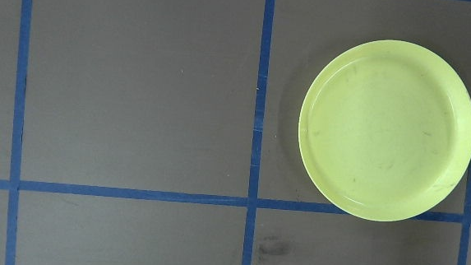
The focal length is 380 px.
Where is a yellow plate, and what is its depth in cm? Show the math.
Pixel: (388, 119)
Edges: (386, 40), (386, 220)
Apparent span = 220 - 40 = 180 px
Physical span ≈ 18.4 cm
Distance = focal length · physical span / apparent span = 380 · 18.4 / 180 = 38.8 cm
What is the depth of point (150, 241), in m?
0.397
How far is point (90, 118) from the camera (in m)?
0.385
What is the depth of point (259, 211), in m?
0.401
